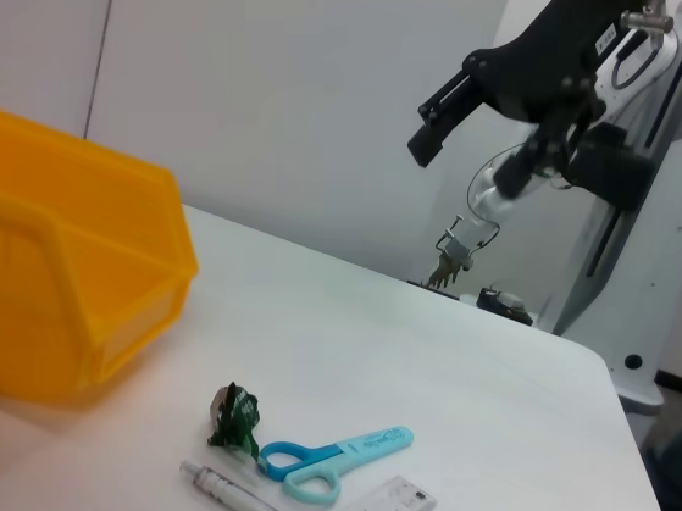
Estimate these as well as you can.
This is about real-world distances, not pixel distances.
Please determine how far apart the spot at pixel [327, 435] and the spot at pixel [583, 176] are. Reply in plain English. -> Around 1554 mm.
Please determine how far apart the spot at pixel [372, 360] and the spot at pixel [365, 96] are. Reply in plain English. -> Around 330 mm.
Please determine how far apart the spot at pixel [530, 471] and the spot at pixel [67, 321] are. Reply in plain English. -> Around 323 mm.
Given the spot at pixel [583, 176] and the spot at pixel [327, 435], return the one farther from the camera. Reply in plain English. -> The spot at pixel [583, 176], it's more distant.
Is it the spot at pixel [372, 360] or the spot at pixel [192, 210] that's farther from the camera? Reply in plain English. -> I think the spot at pixel [192, 210].
